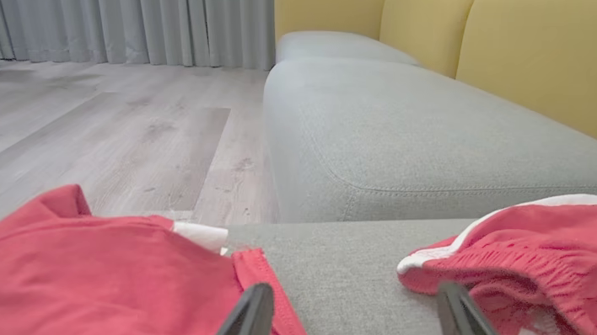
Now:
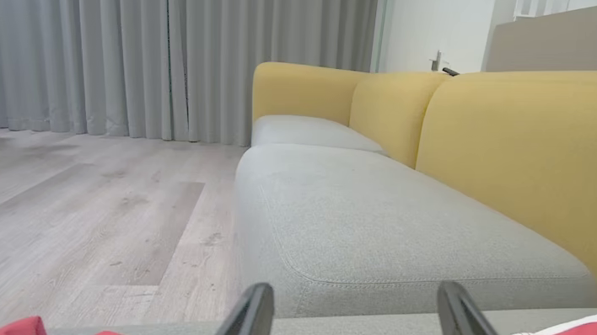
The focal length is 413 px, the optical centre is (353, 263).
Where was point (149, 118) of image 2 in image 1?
[169, 43]
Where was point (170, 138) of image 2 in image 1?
[191, 64]
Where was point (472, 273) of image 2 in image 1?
[533, 181]
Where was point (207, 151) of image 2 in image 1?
[230, 76]
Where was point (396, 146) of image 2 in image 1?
[434, 57]
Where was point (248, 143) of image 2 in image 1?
[272, 64]
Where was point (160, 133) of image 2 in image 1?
[181, 59]
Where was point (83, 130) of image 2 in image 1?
[103, 58]
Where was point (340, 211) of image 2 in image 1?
[383, 118]
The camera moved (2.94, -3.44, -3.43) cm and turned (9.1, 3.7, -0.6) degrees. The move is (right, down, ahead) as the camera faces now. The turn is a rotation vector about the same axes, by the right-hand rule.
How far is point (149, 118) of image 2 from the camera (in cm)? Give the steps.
In image 1: (169, 43)
Lens distortion: small
With the camera's turn undone = (169, 43) rotated by (-9.1, -3.7, 0.6) degrees = (152, 114)
Disparity in y = 114 - 118 = -4 px, too small to triangulate
Depth by eye ≈ 321.6 cm
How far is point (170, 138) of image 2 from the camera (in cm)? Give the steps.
In image 1: (191, 64)
Lens distortion: small
With the camera's turn undone = (191, 64) rotated by (-9.1, -3.7, 0.6) degrees = (172, 134)
Disparity in y = 134 - 138 = -4 px, too small to triangulate
Depth by eye ≈ 330.4 cm
